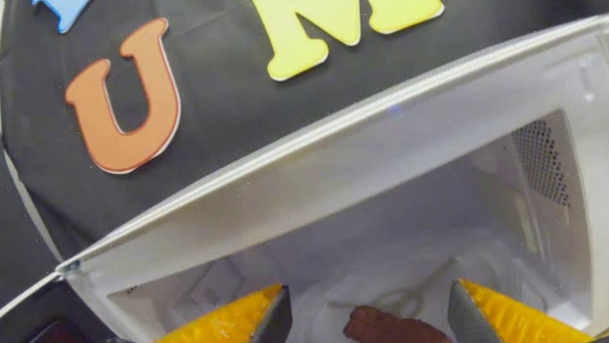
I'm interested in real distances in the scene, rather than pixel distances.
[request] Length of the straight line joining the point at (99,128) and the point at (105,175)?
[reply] 119 mm
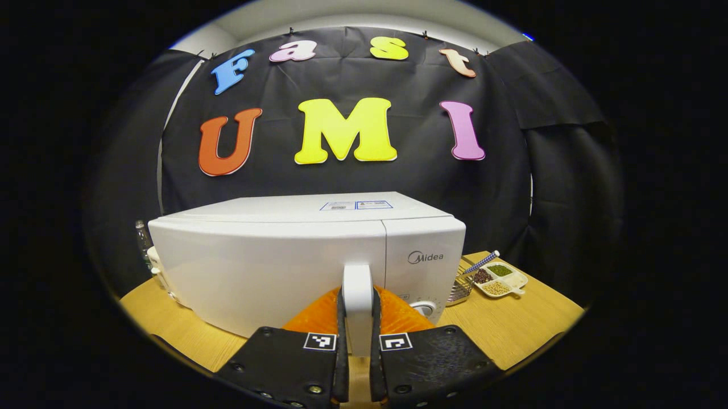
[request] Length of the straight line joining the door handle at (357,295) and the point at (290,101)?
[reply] 710 mm
